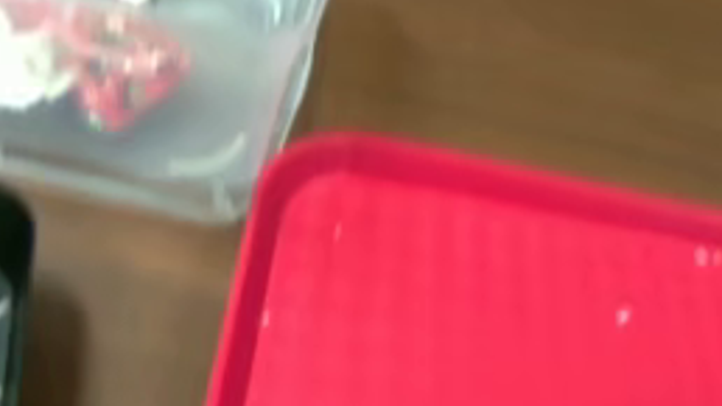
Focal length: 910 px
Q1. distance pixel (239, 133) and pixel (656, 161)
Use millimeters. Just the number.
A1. 239

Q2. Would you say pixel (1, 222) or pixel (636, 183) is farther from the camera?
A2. pixel (636, 183)

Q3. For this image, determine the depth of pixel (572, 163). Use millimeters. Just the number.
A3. 475

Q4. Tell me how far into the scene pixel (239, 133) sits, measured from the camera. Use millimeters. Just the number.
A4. 384

